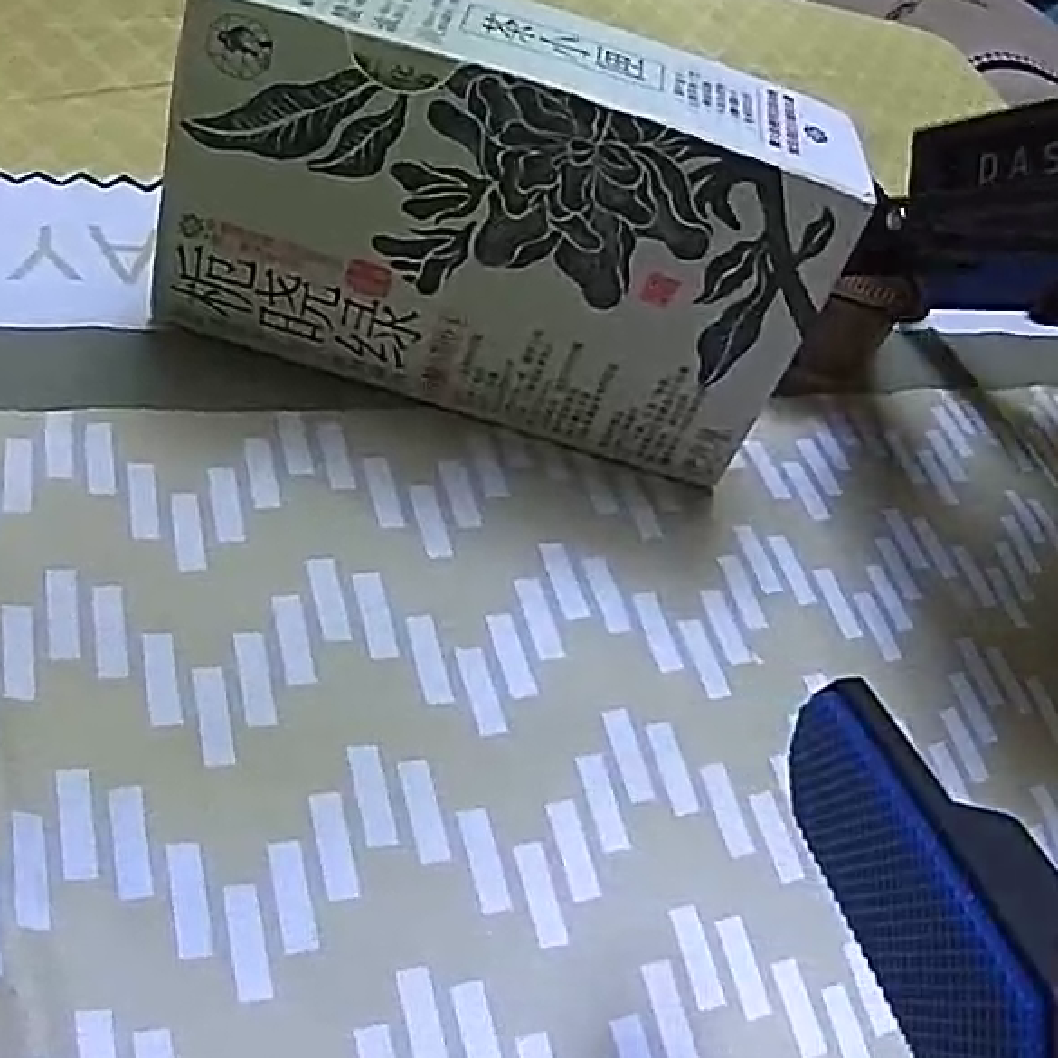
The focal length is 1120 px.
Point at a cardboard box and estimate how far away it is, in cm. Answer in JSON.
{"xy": [503, 208], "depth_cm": 18.4}
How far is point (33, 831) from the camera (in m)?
0.14
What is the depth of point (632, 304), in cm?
19.0
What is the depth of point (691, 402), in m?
0.20
